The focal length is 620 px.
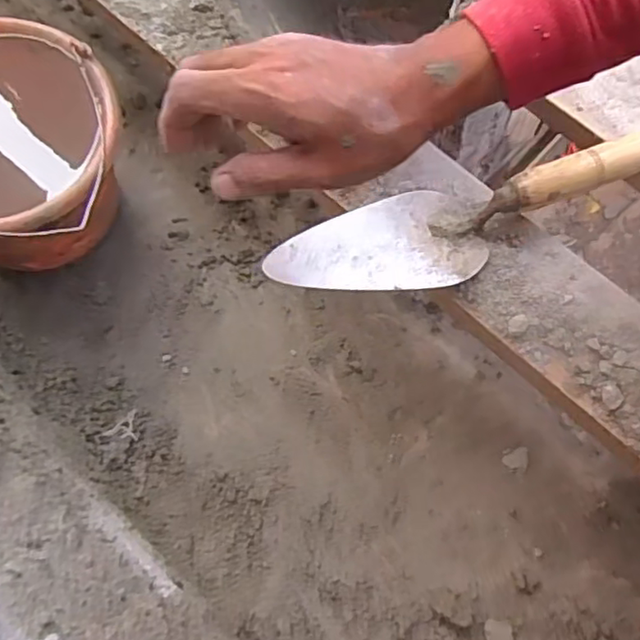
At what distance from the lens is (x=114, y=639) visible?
0.354m

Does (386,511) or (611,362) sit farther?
(386,511)

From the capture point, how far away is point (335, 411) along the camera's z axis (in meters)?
0.623

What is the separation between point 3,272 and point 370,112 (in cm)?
48.9

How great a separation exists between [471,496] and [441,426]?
0.073 metres

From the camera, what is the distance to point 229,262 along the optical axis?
2.257 feet

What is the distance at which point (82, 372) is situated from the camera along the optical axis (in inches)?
25.17

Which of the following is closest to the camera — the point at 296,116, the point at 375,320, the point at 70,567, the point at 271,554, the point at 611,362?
the point at 296,116

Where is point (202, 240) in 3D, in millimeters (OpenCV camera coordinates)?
(-128, -90, 703)

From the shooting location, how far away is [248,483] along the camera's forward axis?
60.0 cm

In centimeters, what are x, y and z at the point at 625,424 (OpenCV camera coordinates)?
(22.8, 7.8, 44.0)

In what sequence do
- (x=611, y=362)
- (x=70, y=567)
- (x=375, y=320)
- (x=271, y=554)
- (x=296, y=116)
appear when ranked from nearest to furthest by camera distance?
(x=296, y=116), (x=70, y=567), (x=611, y=362), (x=271, y=554), (x=375, y=320)

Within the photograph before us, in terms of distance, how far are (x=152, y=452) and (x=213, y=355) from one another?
0.111m

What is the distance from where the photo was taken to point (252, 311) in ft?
2.189

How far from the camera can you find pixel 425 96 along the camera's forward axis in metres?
0.317

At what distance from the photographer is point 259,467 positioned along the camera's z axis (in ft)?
1.999

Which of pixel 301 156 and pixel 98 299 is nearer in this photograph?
pixel 301 156

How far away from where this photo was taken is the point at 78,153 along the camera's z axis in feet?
2.095

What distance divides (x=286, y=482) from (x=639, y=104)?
1.570ft

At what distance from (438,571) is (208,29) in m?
0.551

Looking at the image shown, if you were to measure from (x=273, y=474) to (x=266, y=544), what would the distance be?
6.6 cm

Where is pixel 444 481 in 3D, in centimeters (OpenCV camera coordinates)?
(12.1, 15.4, 58.3)

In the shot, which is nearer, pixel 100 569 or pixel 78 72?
pixel 100 569
